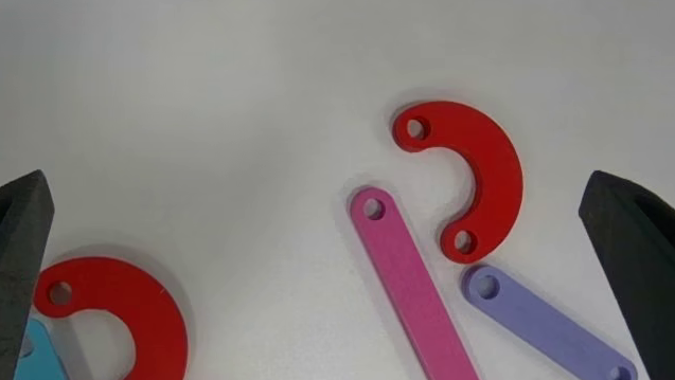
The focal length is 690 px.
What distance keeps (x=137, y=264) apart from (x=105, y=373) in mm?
44

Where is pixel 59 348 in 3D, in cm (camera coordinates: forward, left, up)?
(25.3, 10.8, -6.2)

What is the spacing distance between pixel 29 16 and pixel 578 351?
0.263 metres

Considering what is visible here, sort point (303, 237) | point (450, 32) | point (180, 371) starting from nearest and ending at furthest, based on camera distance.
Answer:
point (180, 371)
point (303, 237)
point (450, 32)

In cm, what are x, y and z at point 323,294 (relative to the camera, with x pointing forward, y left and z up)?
(27.8, 0.6, -4.3)

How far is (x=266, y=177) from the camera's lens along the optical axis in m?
0.276

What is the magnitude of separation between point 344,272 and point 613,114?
5.43 inches

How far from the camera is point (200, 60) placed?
27.4cm

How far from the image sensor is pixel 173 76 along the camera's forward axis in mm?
271

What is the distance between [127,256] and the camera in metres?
0.261

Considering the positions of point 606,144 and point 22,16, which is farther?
point 606,144

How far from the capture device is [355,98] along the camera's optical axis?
11.29 inches

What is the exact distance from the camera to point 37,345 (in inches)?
9.51

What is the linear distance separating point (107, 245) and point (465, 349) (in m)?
0.154

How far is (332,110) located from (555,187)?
0.103 m

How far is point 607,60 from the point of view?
314 millimetres

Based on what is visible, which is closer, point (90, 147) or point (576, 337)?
point (90, 147)

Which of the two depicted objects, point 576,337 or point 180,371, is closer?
point 180,371

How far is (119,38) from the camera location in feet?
0.876

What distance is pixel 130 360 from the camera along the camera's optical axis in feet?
0.846

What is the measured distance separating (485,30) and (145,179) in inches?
6.16

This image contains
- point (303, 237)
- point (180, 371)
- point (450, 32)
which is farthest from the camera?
point (450, 32)

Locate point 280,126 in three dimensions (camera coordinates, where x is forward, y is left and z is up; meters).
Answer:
(0.279, 0.024, 0.026)
